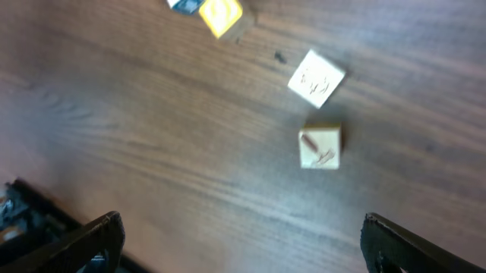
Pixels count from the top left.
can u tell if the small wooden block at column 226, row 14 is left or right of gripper The small wooden block at column 226, row 14? left.
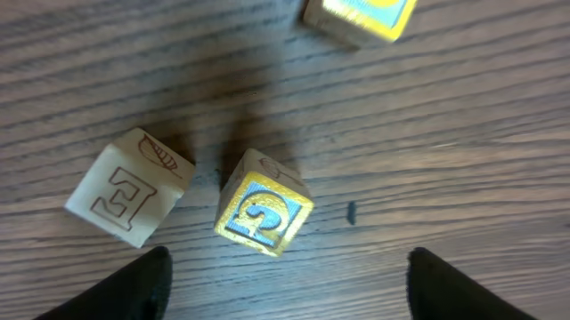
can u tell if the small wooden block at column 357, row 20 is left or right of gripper The small wooden block at column 357, row 20? right.
